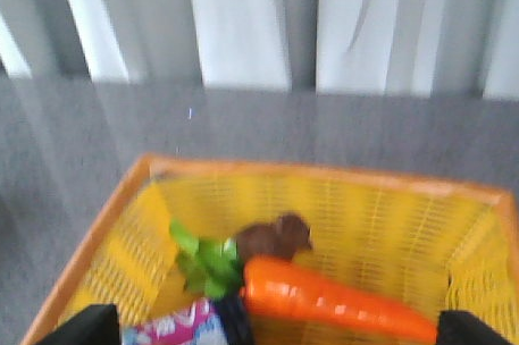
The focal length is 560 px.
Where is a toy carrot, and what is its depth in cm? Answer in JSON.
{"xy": [281, 289], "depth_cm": 36.6}
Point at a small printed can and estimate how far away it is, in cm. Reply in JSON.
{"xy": [206, 337], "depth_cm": 35.0}
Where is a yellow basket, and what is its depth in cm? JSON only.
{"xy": [435, 244], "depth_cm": 43.6}
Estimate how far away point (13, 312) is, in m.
0.432
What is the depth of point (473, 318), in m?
0.100
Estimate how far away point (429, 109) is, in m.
0.599
